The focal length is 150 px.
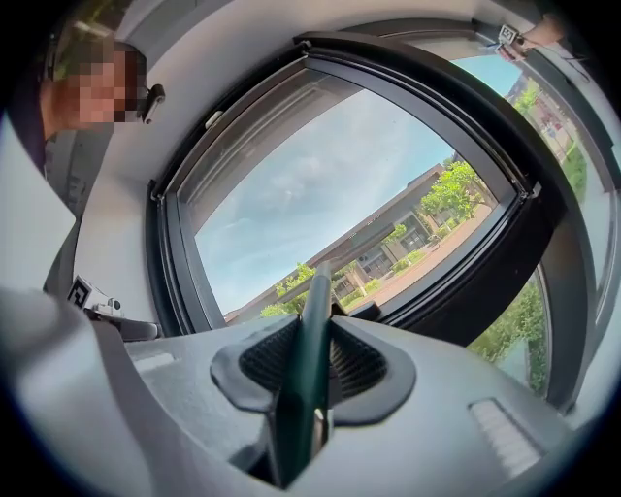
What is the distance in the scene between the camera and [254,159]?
0.468 meters

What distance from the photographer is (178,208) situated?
491 millimetres

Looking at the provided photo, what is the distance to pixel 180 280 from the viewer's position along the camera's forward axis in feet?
1.232

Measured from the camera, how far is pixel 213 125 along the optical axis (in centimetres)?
36.3

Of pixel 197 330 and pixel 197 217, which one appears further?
pixel 197 217

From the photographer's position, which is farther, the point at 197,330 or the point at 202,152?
the point at 202,152

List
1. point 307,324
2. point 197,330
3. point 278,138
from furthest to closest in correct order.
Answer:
1. point 278,138
2. point 197,330
3. point 307,324

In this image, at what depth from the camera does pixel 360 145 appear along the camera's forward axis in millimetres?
395

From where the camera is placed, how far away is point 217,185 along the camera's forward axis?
51.1cm

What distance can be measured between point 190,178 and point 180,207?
0.439 feet

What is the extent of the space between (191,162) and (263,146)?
310mm

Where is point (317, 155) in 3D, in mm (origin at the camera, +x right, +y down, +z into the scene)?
(12, -288, 428)

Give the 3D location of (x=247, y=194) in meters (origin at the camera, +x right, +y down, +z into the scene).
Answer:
(-0.238, -0.187, 0.492)

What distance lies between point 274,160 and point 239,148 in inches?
7.02

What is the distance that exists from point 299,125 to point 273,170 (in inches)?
7.09

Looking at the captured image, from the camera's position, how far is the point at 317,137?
1.398 ft

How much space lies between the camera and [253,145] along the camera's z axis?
46.8cm
